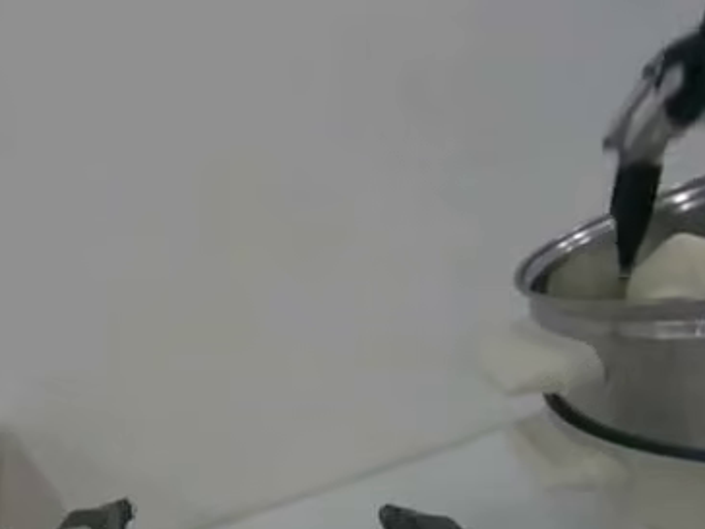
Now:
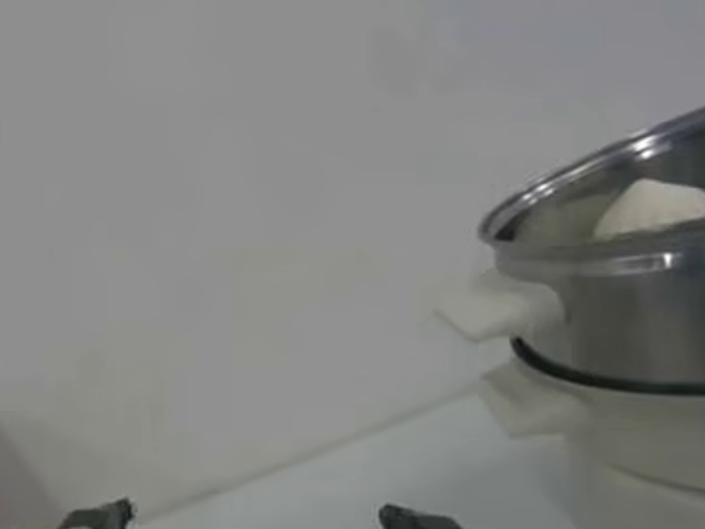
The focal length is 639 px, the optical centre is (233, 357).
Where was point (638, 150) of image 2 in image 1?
[677, 202]
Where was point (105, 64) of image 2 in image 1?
[143, 93]
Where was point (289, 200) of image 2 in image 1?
[318, 233]
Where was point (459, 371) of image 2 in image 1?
[482, 411]
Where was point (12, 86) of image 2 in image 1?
[50, 110]
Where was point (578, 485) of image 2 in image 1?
out of view
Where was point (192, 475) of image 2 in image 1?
[208, 502]
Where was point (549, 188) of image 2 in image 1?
[585, 237]
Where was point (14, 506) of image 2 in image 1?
[28, 524]
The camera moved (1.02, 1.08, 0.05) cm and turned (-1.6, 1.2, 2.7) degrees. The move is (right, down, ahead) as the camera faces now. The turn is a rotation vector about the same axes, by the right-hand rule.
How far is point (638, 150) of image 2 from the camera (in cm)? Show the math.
Same point in image 1: (677, 202)
Lens distortion: small
Corrected for the turn = (677, 202) rotated by (1.6, -1.2, -2.7) degrees = (653, 165)
Shift in x = 653 - 638 = 15 px
Pixels from centre = 653 - 233 = 420 px
Depth = (focal length × move right - pixels from centre × move ahead) / shift = (639 × 1.02 - 420 × 0.05) / 15 = (651.78 - 21) / 15 = 630.78 / 15 = 42.1 cm
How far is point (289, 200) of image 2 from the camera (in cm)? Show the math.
Same point in image 1: (318, 233)
Lens distortion: small
Corrected for the turn = (318, 233) rotated by (1.6, -1.2, -2.7) degrees = (299, 211)
Shift in y = 211 - 200 = 11 px
Pixels from centre = 211 - 357 = -146 px
Depth = (focal length × move down - pixels from centre × move ahead) / shift = (639 × 1.08 - (-146) × 0.05) / 11 = (690.12 - (-7.3)) / 11 = 697.42 / 11 = 63.4 cm
